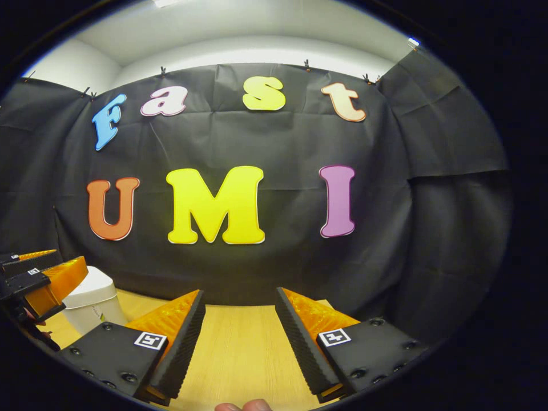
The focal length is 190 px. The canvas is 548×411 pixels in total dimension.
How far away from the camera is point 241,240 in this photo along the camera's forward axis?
0.629 metres

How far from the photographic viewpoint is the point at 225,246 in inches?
24.54

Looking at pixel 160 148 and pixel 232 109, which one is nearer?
pixel 160 148

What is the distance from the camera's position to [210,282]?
2.073ft

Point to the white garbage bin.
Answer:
(92, 299)

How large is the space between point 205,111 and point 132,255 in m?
0.752

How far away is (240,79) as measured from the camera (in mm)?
670

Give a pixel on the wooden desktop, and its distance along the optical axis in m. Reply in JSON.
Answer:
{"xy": [238, 348], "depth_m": 0.404}

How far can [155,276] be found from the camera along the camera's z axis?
576 millimetres

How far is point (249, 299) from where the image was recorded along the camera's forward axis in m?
0.686

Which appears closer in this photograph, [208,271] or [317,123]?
[208,271]

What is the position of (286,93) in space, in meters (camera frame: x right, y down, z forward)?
(0.088, -0.586, 0.706)

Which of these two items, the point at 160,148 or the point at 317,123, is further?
the point at 317,123

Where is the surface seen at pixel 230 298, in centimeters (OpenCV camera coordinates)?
(-16.5, 44.6, 66.7)

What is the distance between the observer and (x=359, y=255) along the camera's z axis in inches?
28.19

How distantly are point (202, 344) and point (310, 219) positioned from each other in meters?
0.630

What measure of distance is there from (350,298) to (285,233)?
52.4 centimetres

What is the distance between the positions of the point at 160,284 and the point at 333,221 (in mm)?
763

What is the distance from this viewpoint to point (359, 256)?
716 mm
